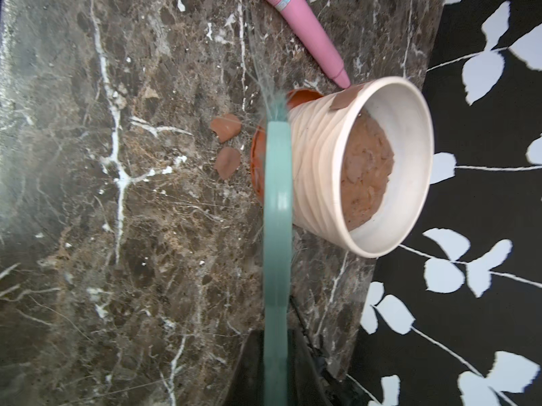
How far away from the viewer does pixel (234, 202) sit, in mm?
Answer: 364 millimetres
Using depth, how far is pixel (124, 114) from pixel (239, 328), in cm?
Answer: 36.1 centimetres
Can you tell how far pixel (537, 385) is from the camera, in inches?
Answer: 14.9 inches
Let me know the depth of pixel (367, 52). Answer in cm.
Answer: 46.0 centimetres
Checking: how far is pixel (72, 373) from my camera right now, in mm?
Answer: 286 millimetres
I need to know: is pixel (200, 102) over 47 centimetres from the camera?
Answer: no
